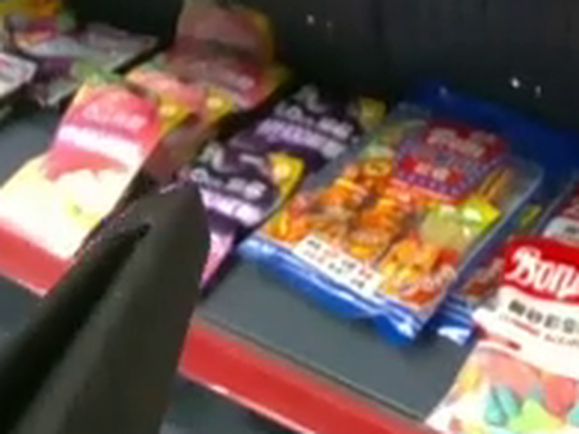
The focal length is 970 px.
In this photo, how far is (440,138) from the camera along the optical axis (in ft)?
2.567

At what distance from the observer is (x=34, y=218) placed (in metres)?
0.843

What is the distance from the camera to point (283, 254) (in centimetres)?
72.4

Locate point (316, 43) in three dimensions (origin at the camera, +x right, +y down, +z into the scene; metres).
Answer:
(0.030, -0.159, 0.922)

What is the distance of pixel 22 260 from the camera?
0.846m

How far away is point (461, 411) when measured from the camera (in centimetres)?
61.9

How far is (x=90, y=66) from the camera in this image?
1.004m

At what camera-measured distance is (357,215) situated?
73.8 cm

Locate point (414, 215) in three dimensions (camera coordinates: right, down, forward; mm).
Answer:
(95, -1, 728)

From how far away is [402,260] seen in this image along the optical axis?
696mm

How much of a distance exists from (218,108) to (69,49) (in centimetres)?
22.0

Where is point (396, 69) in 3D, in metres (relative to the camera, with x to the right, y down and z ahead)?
(0.098, -0.130, 0.874)

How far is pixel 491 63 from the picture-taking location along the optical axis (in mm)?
796
